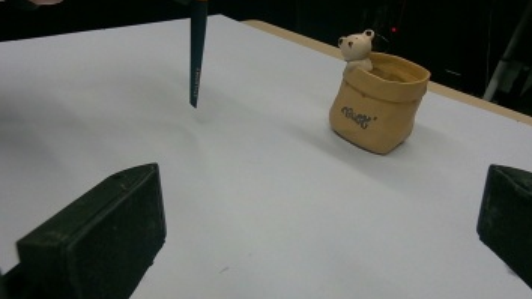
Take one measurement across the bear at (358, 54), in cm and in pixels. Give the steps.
Physical size ≈ 2.9 cm
Edge pixels: (355, 34), (361, 67)
Size in the image = √((361 − 355)² + (67 − 34)²) = 34 px
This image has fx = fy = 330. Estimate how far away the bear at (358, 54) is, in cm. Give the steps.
Depth = focal length × physical size ÷ size in the image = 330 × 2.9 ÷ 34 = 28.1 cm
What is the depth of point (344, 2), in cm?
160.3
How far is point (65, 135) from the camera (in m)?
0.31
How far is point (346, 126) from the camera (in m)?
0.32
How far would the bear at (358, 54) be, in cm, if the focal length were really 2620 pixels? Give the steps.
Depth = focal length × physical size ÷ size in the image = 2620 × 2.9 ÷ 34 = 223.5 cm
